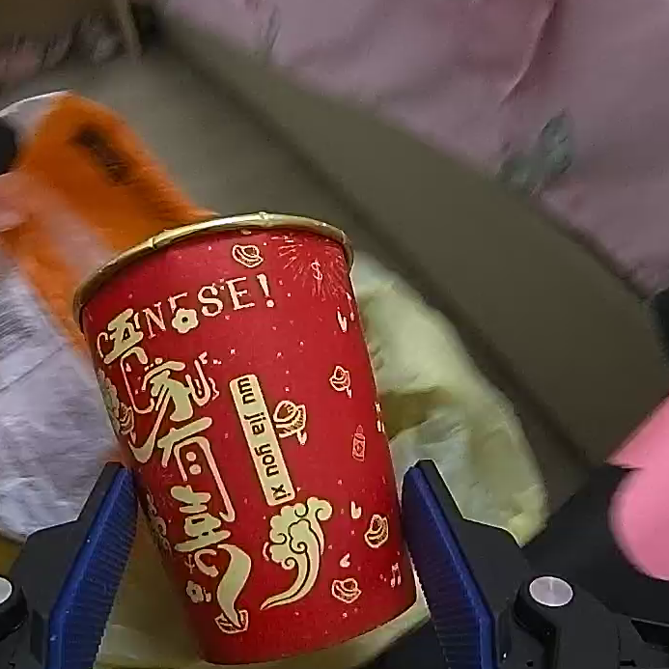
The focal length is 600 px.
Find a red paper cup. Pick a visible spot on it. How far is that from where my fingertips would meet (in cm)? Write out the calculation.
Where the fingertips would meet: at (272, 491), depth ≈ 12.9 cm
Red paper cup: at (226, 334), depth ≈ 11.0 cm
Ahead = object depth - fingertip depth = 11.0 - 12.9 = -1.9 cm
Right of the fingertips ≈ -0.9 cm
Down from the fingertips ≈ -3.5 cm
Total distance = sqrt(ahead^2 + right^2 + down^2) = sqrt((-1.9)^2 + (-0.9)^2 + (-3.5)^2) = 4.1 cm
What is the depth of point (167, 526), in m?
0.111
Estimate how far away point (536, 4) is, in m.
0.394
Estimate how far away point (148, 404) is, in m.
0.112
